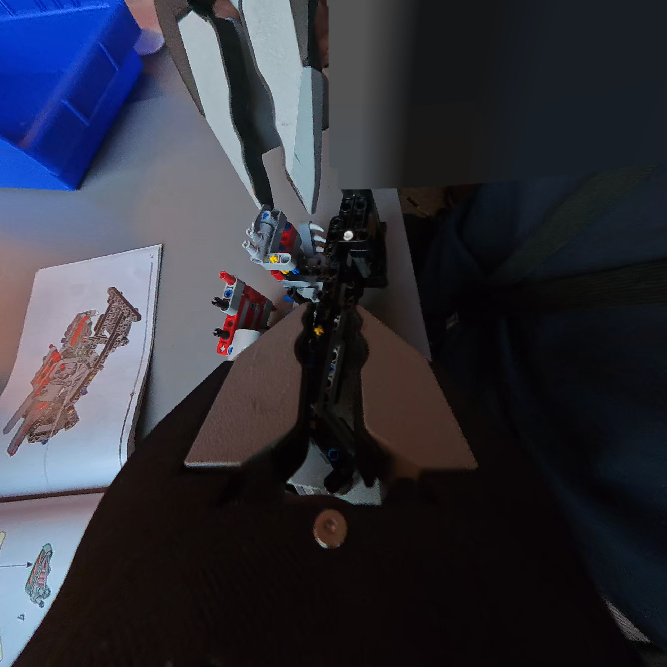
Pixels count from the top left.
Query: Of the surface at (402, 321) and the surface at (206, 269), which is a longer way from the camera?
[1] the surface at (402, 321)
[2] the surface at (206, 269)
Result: 2
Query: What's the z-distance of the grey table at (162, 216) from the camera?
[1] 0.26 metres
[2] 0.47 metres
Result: 1
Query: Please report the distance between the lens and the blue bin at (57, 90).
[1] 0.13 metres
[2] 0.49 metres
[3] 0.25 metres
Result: 3
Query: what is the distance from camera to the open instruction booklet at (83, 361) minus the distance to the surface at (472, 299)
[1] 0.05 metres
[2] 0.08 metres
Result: 1
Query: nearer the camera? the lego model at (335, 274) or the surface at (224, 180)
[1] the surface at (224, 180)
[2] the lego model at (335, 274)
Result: 2
